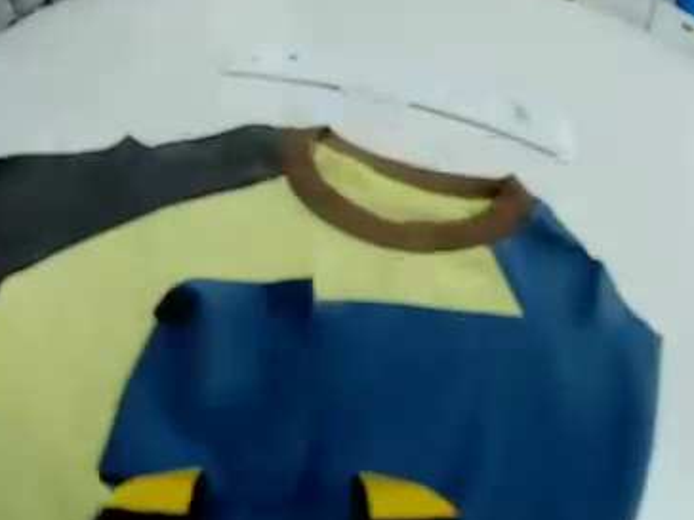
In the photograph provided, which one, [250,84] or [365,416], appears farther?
[250,84]

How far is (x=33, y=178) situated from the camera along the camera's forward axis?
0.25 metres

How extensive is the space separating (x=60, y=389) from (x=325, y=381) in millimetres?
126

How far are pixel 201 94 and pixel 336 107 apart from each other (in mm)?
123

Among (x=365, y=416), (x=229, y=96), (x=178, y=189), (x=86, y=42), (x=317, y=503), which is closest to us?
(x=317, y=503)

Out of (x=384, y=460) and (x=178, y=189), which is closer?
(x=384, y=460)

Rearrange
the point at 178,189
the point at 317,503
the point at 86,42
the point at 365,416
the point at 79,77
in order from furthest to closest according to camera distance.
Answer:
the point at 86,42 → the point at 79,77 → the point at 178,189 → the point at 365,416 → the point at 317,503

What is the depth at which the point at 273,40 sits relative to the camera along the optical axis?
37.2 centimetres

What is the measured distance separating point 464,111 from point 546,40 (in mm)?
253

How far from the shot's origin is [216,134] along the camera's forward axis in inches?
10.23

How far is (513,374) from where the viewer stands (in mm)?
153

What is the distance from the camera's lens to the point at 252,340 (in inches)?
6.33

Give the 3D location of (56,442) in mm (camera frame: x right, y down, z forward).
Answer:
(-126, 82, 130)

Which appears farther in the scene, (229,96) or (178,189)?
(229,96)

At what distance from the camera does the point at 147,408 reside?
142 mm

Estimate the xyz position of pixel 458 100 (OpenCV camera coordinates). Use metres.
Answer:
(0.091, -0.124, 0.287)

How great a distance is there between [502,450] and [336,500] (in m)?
0.07

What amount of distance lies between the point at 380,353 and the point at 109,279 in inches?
5.66

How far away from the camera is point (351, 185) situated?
0.717 feet

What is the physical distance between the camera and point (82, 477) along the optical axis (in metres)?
0.12

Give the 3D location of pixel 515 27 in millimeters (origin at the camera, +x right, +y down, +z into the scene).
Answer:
(225, -290, 412)

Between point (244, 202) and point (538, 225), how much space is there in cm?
16.0

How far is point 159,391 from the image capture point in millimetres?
147
